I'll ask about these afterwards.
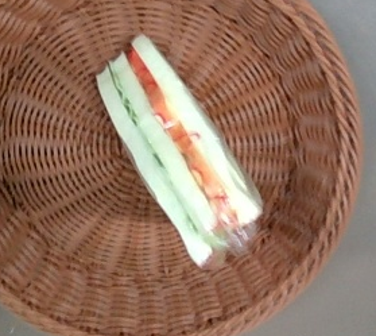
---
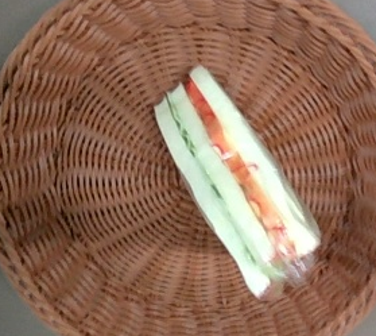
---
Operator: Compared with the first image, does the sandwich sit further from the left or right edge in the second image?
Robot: left
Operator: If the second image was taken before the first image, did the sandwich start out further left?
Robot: no
